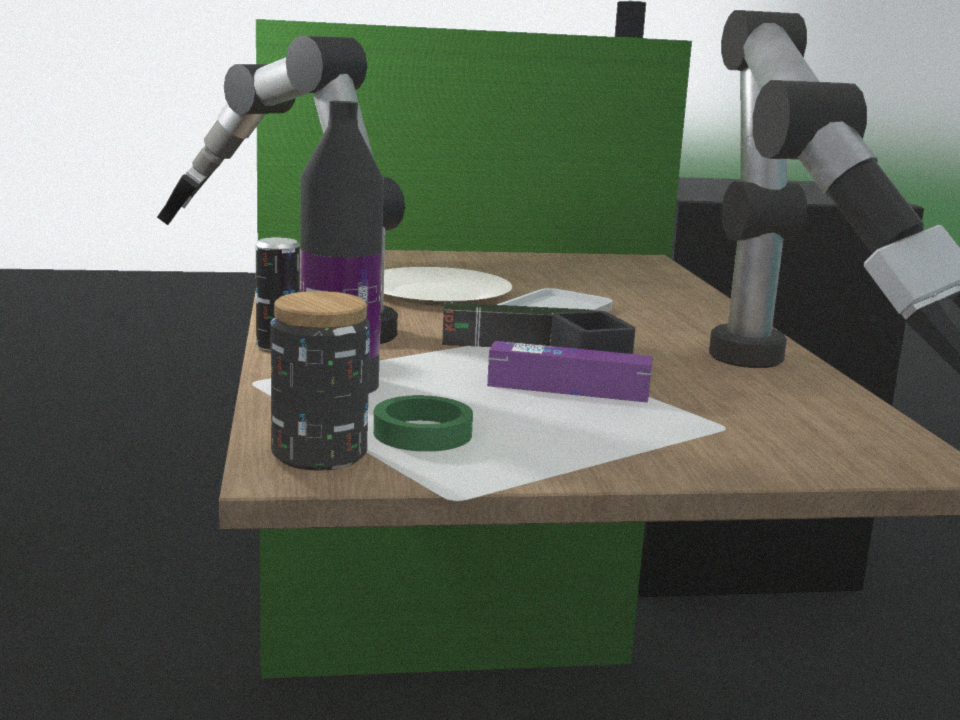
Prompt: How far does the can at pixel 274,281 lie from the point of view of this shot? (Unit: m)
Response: 1.34 metres.

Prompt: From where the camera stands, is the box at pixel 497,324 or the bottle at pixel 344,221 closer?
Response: The bottle.

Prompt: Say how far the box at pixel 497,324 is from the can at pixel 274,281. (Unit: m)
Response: 0.29 metres.

